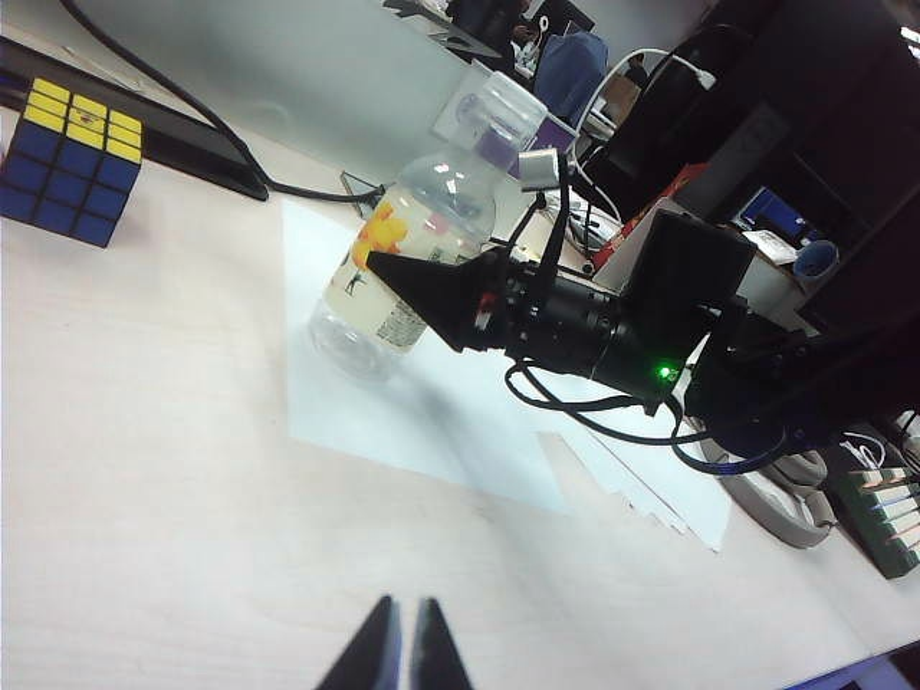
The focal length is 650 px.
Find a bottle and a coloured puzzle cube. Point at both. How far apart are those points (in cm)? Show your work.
Bottle: pixel (436, 216), depth: about 37.7 cm
Coloured puzzle cube: pixel (72, 164), depth: about 34.1 cm
Offset across the image: about 18.8 cm
Depth offset = 37.7 - 34.1 = 3.6 cm
Straight-line distance = sqrt(offset across the image^2 + depth offset^2) = sqrt(18.8^2 + 3.6^2) = 19.1 cm
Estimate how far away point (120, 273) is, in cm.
37.0
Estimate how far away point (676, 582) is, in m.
0.472
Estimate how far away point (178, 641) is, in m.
0.235
